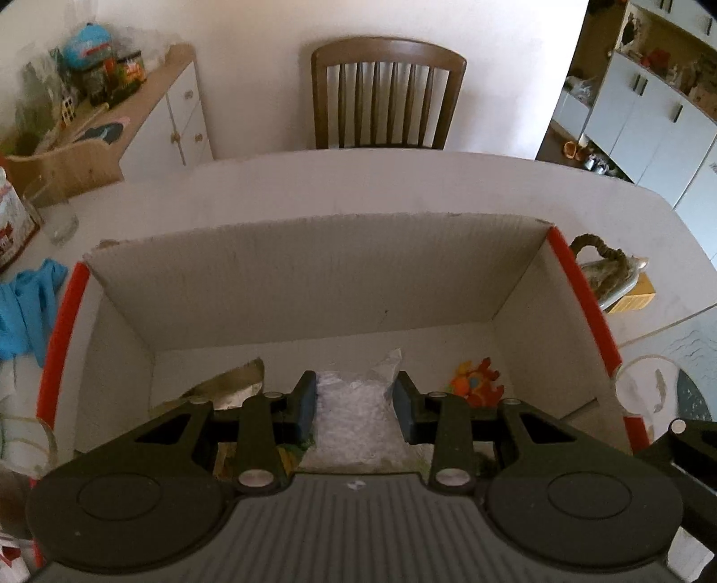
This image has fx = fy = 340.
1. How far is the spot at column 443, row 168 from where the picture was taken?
0.379 m
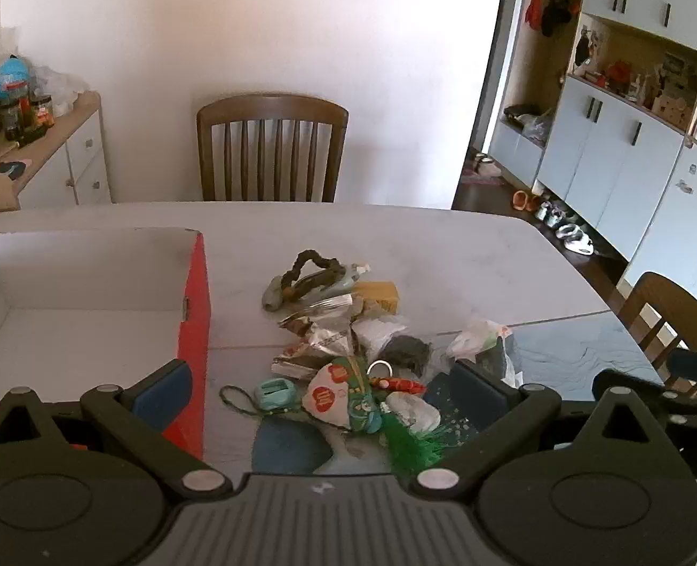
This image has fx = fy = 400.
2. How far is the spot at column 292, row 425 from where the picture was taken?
0.346 m
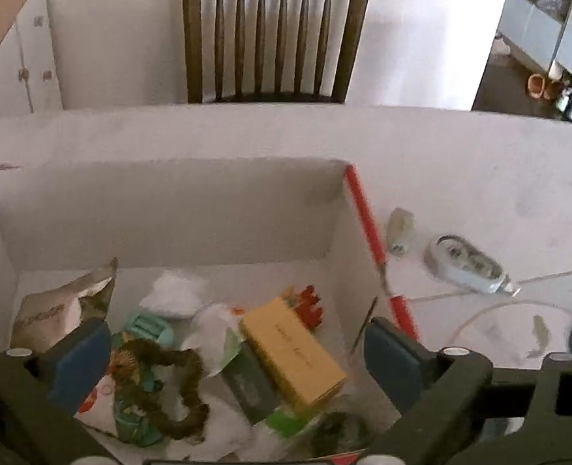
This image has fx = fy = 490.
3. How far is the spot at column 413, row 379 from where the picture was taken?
0.116 m
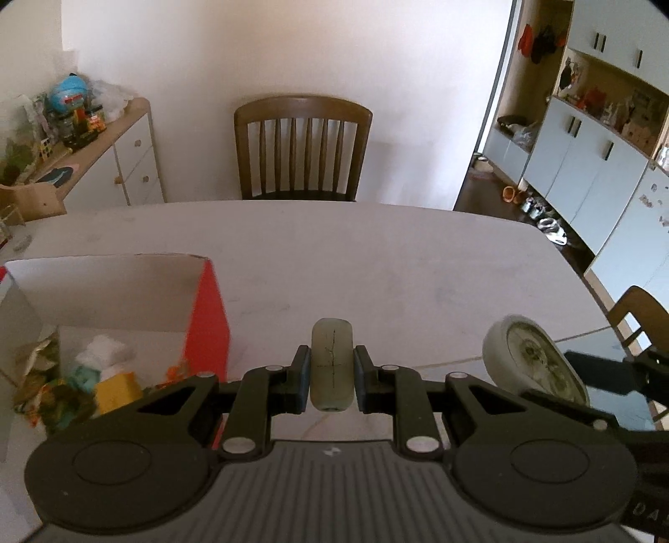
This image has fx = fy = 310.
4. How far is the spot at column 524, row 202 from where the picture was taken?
2.112 m
